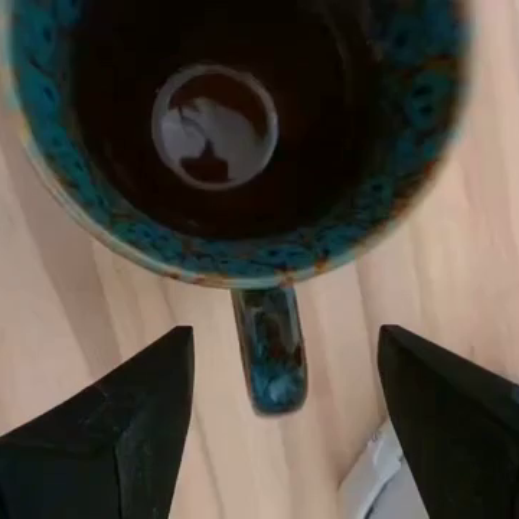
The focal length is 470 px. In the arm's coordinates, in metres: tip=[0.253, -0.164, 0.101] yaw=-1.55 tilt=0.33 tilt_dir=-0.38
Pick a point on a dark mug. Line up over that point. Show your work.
Dark mug: at (237, 123)
Going straight down, the gripper lands at: (283, 333)
Error right in the image ≈ -0.002 m
Error up in the image ≈ 0.073 m
Image right, in the arm's axes = (cos(yaw), sin(yaw)) = (cos(-1.55), sin(-1.55)) = (0.021, -1.000)
Image up, in the arm's axes = (-sin(yaw), cos(yaw)) = (1.000, 0.021)
Move = error right × image right + error up × image up = -0.002 × (0.021, -1.000) + 0.073 × (1.000, 0.021) = (0.073, 0.004) m
Target = tip + move = (0.253, -0.164) + (0.073, 0.004) = (0.326, -0.160) m
Length of the move = √(0.073² + 0.004²) = 0.073 m
Lined up before moving (within 0.02 m)? 0.073 ≥ 0.02, so no
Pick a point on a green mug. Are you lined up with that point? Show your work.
Green mug: at (413, 30)
Going straight down, the gripper lands at: (283, 333)
Error right in the image ≈ 0.031 m
Error up in the image ≈ 0.074 m
Image right, in the arm's axes = (cos(yaw), sin(yaw)) = (cos(-1.55), sin(-1.55)) = (0.021, -1.000)
Image up, in the arm's axes = (-sin(yaw), cos(yaw)) = (1.000, 0.021)
Move = error right × image right + error up × image up = 0.031 × (0.021, -1.000) + 0.074 × (1.000, 0.021) = (0.075, -0.029) m
Target = tip + move = (0.253, -0.164) + (0.075, -0.029) = (0.328, -0.193) m
Length of the move = √(0.075² + (-0.029)²) = 0.080 m
Lined up (within 0.02 m)? 0.080 ≥ 0.02, so no
